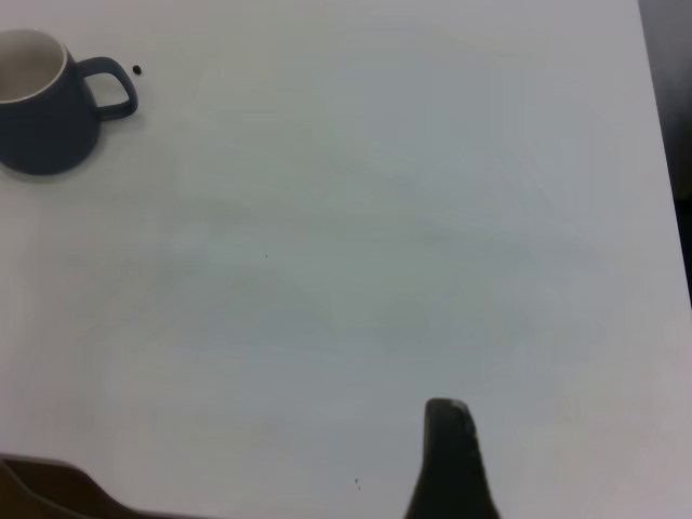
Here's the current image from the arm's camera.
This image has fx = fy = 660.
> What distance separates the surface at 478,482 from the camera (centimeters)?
Close to 9.4 centimeters.
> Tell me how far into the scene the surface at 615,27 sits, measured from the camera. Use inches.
The surface at 615,27 sits about 26.3 inches away.
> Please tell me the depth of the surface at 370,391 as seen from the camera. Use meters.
0.478 meters from the camera.
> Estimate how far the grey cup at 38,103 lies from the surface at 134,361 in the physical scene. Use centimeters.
Around 20.1 centimeters, point to point.
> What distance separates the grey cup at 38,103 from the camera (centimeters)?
Estimated at 48.5 centimeters.
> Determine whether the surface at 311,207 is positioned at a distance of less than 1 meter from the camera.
Yes.
